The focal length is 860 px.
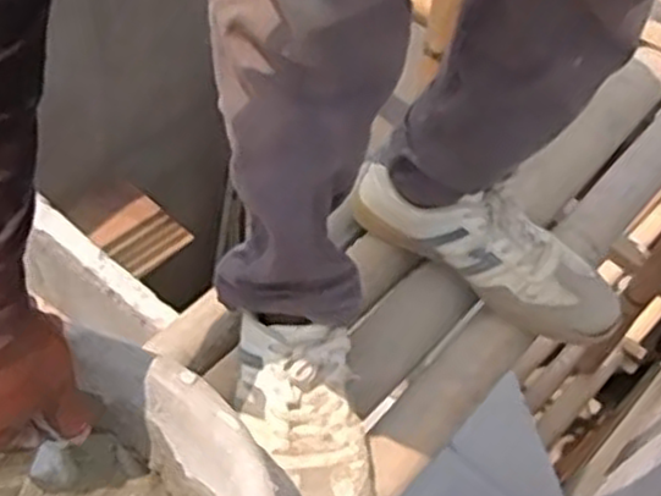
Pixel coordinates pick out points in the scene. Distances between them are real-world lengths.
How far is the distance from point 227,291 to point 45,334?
12.11 inches

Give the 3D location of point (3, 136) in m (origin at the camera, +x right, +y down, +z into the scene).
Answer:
(-0.139, -0.047, 0.361)

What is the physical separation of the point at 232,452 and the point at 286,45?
9.67 inches

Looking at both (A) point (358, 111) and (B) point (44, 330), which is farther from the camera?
(A) point (358, 111)

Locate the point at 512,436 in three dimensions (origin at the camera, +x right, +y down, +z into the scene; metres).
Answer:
(0.386, 0.405, 1.839)

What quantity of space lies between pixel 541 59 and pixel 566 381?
5.446ft

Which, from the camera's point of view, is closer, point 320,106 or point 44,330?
point 44,330

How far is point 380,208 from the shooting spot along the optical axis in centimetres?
84.9

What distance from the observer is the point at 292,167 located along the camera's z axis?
591 millimetres

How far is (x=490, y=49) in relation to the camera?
27.36 inches

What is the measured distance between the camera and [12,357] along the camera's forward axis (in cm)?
41.5

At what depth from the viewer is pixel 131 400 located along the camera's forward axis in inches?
21.97

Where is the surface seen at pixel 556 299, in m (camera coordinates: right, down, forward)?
(0.212, 0.051, 0.828)

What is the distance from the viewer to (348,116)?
0.57 meters

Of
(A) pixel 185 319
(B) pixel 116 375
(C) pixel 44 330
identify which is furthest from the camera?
(A) pixel 185 319

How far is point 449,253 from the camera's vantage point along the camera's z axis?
2.760ft

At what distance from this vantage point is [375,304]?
863mm

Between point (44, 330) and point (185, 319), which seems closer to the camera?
point (44, 330)

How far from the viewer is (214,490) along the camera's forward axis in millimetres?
532

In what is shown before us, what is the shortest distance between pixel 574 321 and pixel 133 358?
0.46 m

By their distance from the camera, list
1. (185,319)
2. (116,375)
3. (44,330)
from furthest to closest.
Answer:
(185,319) > (116,375) > (44,330)

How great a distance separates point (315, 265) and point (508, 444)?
4.253 feet

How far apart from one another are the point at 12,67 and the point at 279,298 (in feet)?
1.15
